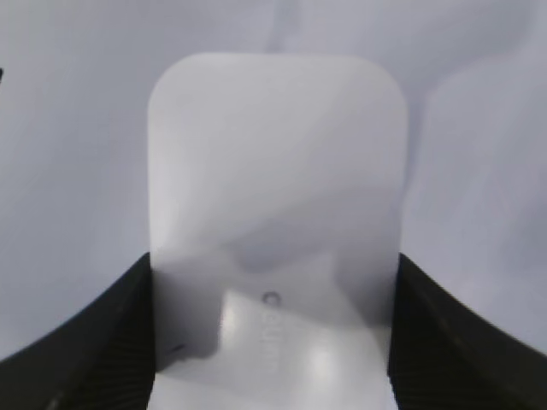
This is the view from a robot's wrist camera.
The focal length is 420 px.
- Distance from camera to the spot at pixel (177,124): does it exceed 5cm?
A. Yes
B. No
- A.
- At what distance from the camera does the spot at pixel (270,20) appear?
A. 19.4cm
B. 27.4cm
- A.
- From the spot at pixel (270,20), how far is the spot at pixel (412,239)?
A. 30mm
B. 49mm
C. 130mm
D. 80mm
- C.
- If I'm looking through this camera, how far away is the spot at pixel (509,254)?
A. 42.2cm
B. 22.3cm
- B.
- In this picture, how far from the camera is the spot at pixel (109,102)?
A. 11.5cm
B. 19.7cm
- B.
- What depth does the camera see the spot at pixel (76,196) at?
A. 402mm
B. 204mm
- B.
